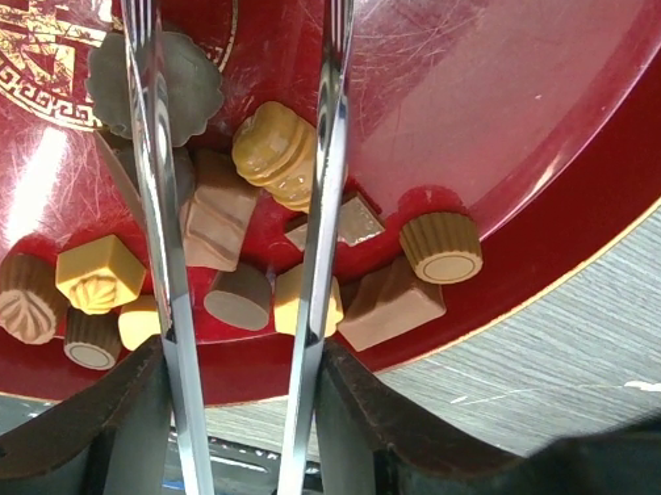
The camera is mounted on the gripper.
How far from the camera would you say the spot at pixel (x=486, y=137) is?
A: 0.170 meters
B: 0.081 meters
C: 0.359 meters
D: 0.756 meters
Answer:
A
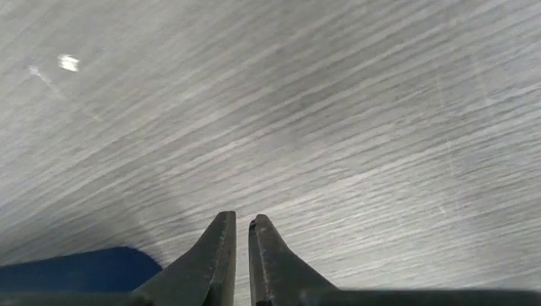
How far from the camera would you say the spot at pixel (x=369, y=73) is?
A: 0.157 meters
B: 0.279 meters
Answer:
A
